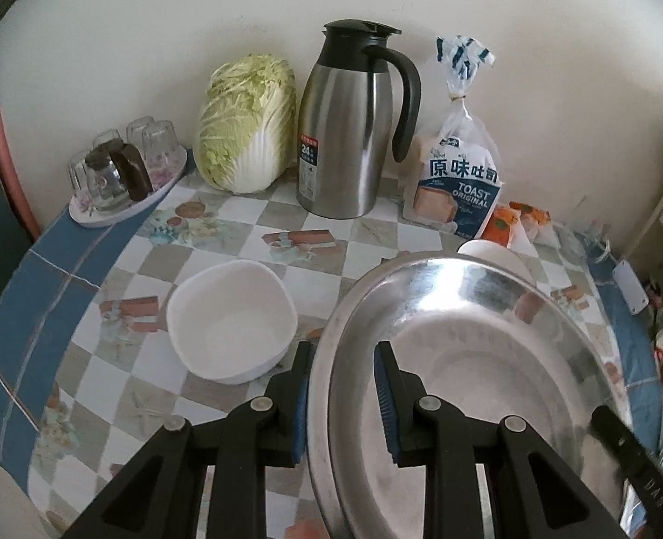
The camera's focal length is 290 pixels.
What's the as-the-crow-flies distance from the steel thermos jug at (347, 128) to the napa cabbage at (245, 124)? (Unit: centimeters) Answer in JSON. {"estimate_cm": 13.0}
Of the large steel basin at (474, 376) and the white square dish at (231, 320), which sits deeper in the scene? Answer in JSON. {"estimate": "white square dish"}
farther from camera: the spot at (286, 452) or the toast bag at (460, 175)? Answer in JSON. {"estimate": "toast bag at (460, 175)"}
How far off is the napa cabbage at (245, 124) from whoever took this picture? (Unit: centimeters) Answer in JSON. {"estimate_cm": 32.1}
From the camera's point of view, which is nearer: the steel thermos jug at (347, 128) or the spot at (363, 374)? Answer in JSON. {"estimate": "spot at (363, 374)"}
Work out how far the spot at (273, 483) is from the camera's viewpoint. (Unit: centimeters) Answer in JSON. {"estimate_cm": 19.1}
